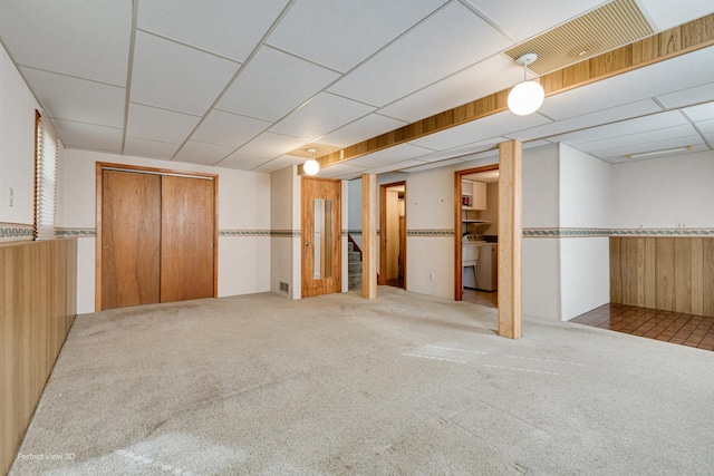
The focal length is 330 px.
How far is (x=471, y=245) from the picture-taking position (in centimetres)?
662

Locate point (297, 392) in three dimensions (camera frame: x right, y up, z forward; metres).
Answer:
(-0.44, -1.13, 2.39)

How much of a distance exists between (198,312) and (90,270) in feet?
5.73

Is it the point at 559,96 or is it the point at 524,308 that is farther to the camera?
the point at 524,308

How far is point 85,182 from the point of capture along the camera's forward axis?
4.83 meters

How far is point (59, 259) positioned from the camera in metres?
3.11

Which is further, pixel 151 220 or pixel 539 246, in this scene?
pixel 151 220

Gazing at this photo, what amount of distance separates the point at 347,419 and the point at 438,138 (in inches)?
115

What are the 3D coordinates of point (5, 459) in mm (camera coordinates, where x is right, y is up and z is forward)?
(-1694, -1068, 1572)

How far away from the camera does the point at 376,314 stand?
15.3ft

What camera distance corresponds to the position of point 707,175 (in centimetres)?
463

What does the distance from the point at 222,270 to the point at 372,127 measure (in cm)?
395

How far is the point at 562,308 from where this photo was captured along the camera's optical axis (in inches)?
170

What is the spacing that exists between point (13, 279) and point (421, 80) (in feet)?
9.45

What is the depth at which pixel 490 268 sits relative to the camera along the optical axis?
21.6 feet

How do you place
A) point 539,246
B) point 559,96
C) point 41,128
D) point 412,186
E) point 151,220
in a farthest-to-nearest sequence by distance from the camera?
point 412,186, point 151,220, point 539,246, point 41,128, point 559,96

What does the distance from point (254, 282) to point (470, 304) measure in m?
3.99

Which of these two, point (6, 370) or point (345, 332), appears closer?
point (6, 370)

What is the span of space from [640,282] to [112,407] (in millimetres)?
6863

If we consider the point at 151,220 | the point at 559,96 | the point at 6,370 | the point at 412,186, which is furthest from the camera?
the point at 412,186

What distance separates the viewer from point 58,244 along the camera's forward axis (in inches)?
120

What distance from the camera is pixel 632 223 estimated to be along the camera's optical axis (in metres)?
5.33

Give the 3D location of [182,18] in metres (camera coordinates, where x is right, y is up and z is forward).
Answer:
(-0.99, 1.24, 1.84)
